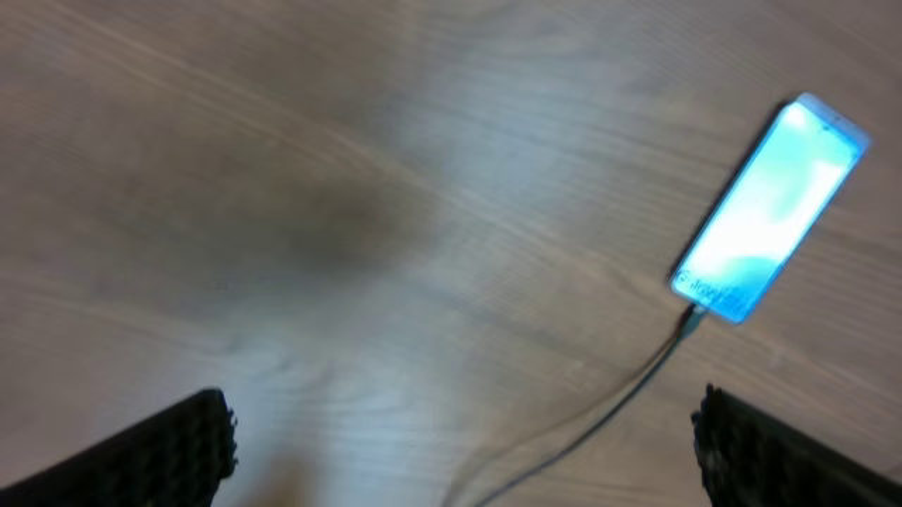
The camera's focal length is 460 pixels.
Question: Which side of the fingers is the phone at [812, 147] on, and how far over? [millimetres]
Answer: Estimate: 260 mm to the right.

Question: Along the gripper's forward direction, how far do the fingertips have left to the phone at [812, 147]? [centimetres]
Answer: Looks like 25.7 cm.

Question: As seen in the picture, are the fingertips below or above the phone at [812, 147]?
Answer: In the picture, the fingertips are below the phone at [812, 147].

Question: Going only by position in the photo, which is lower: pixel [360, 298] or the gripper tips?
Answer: In the photo, the gripper tips appear lower than pixel [360, 298].

